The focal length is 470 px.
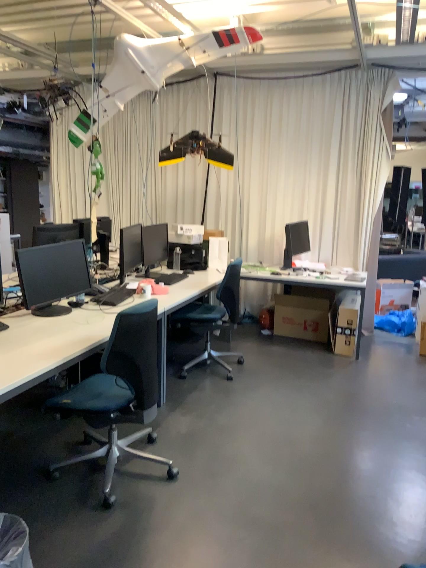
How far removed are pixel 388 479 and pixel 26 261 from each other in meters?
2.46

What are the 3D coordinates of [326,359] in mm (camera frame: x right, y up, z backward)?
(1054, -724, -4438)

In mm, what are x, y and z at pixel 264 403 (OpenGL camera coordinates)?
(369, -894, -3477)

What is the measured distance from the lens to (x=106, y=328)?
2.72 m

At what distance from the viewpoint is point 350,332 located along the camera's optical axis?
4.53 meters

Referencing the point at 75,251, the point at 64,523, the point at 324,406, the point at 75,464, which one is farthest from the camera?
the point at 324,406

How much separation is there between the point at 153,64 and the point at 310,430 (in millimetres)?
3046

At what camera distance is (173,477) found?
8.29 feet

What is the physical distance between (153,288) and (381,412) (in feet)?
6.35

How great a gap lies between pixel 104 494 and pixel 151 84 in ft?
10.5

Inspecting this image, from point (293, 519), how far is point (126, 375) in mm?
1062

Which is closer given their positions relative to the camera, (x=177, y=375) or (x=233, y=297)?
(x=177, y=375)

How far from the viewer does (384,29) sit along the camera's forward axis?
13.8 feet

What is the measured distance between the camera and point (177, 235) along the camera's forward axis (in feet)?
16.1

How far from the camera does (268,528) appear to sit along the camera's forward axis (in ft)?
7.17

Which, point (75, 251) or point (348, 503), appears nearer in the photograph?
point (348, 503)

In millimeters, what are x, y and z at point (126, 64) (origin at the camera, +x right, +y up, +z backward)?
(-695, 1732, -3754)

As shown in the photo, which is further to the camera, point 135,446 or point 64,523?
point 135,446

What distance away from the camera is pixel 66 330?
105 inches

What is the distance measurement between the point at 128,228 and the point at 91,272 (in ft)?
1.53

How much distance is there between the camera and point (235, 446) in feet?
9.47

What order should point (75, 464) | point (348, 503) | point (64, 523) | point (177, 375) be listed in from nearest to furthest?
point (64, 523)
point (348, 503)
point (75, 464)
point (177, 375)

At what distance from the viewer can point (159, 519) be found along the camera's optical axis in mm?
2227
